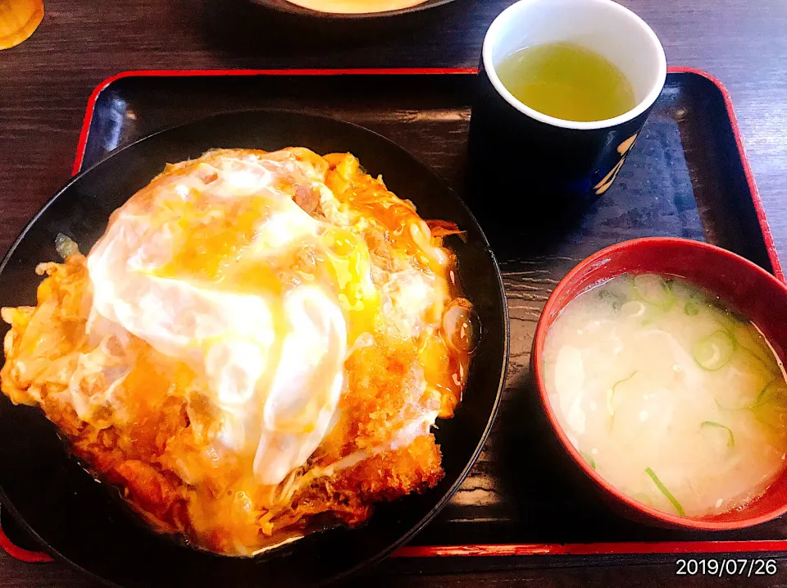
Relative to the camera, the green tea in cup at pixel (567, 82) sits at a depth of 342 mm.
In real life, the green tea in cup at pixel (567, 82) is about 66 mm long.
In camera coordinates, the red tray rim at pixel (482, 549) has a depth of 294 mm.
